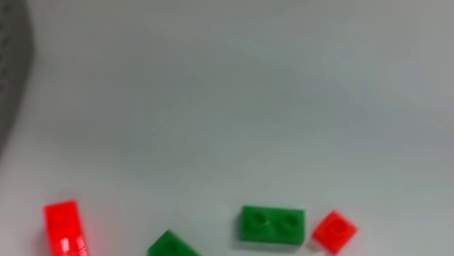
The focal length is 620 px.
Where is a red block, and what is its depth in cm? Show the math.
Pixel: (69, 252)
Edges: (50, 243), (82, 236)
Apparent span = sqrt((82 - 50)^2 + (243 - 236)^2) = 33 px
Physical span: about 1.5 cm
Depth = focal length * physical span / apparent span = 620 * 1.5 / 33 = 28.2 cm
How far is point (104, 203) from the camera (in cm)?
30.8
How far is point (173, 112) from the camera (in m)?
0.330
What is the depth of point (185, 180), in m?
0.315
